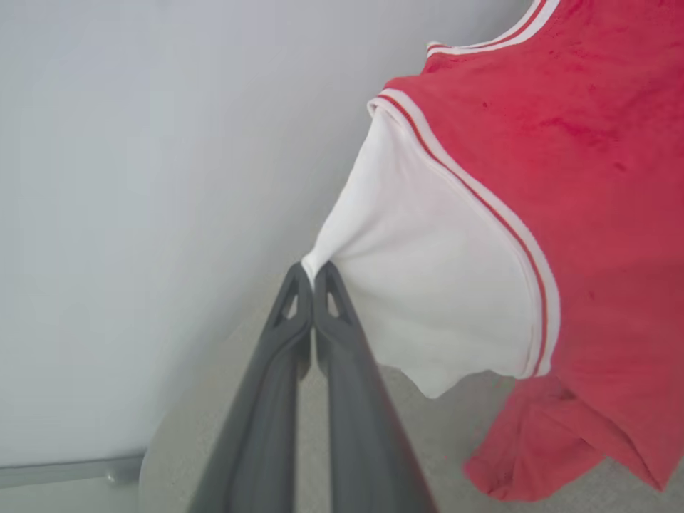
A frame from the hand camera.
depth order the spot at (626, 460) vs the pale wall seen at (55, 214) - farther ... pale wall seen at (55, 214)
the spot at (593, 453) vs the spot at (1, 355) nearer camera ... spot at (593, 453)
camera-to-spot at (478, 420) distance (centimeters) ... 27
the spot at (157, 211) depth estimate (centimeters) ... 43
